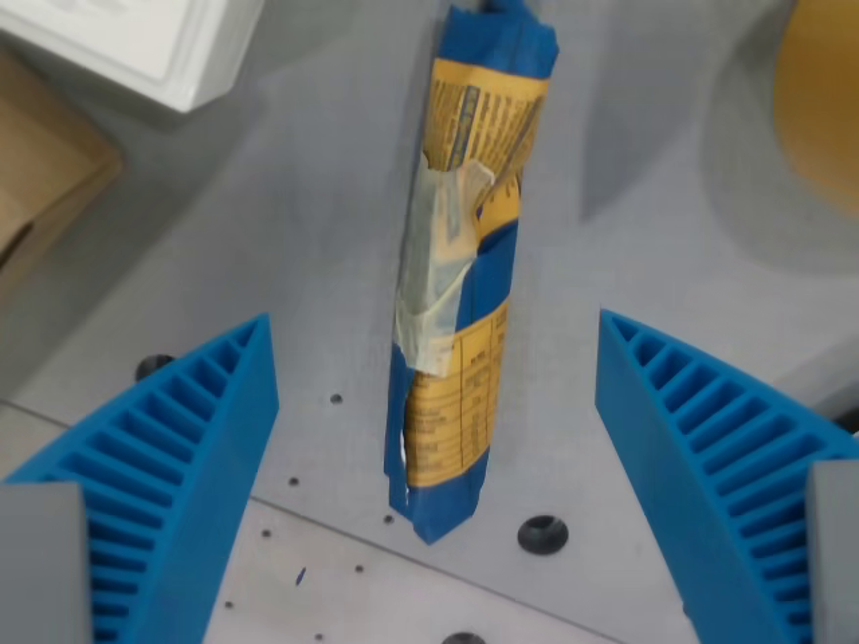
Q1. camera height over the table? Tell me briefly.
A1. The lens's height over the table is 23.0 centimetres.

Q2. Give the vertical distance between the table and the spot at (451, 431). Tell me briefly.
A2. Measured up from the table, the spot at (451, 431) is at 3.3 centimetres.

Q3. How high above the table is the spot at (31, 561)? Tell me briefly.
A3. Relative to the table, the height of the spot at (31, 561) is 16.2 centimetres.

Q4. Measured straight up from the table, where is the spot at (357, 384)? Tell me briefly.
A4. Measured up from the table, the spot at (357, 384) is at 0.0 centimetres.

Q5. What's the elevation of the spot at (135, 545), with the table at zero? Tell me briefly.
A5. The spot at (135, 545) is 15.1 centimetres above the table.

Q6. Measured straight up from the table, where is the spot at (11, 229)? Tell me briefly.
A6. Relative to the table, the height of the spot at (11, 229) is 5.9 centimetres.

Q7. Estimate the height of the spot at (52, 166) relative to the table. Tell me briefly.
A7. Measured up from the table, the spot at (52, 166) is at 3.9 centimetres.

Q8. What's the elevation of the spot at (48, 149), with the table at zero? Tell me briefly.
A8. Relative to the table, the height of the spot at (48, 149) is 3.3 centimetres.

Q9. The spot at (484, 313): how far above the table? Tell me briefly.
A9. The spot at (484, 313) is 2.5 centimetres above the table.

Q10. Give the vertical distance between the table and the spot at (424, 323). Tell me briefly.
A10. The spot at (424, 323) is 3.6 centimetres above the table.

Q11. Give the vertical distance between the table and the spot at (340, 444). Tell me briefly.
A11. Measured up from the table, the spot at (340, 444) is at 0.0 centimetres.

